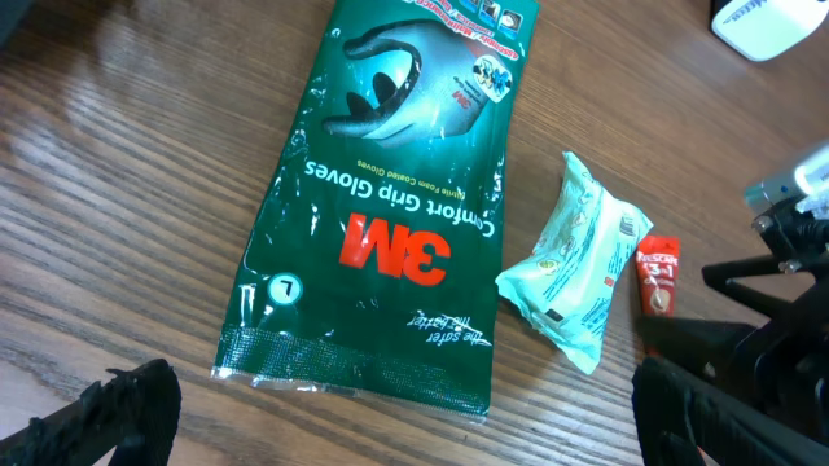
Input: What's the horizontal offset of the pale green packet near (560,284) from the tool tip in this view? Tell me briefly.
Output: About 8.4 cm right, I think.
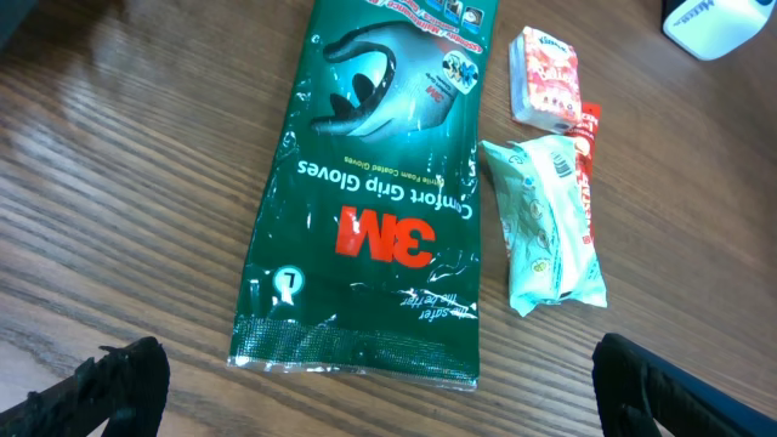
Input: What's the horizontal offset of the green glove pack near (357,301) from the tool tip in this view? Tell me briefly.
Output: About 1.7 cm left, I think.
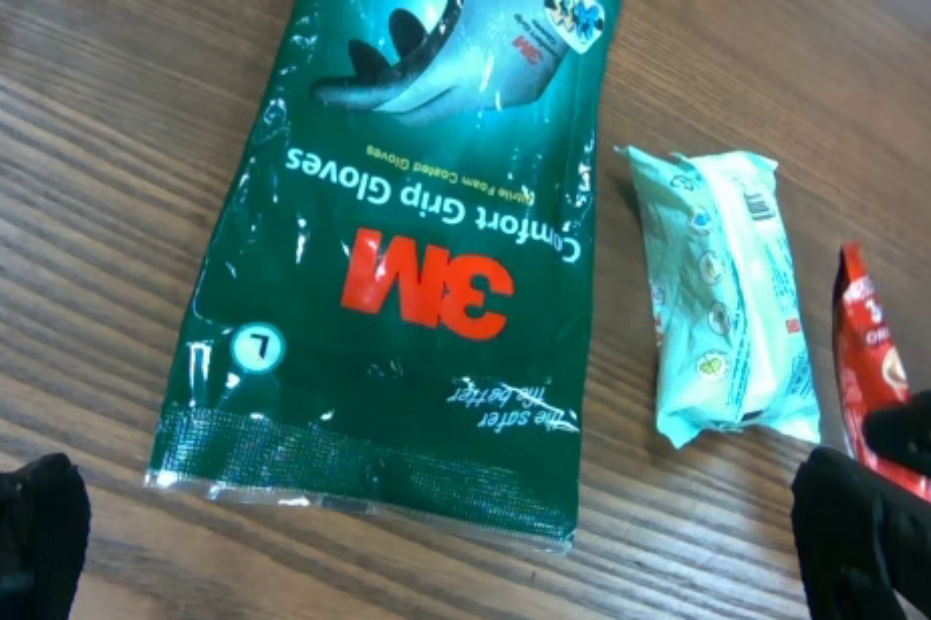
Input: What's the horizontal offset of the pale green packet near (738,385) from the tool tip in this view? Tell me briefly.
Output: About 10.8 cm right, I think.
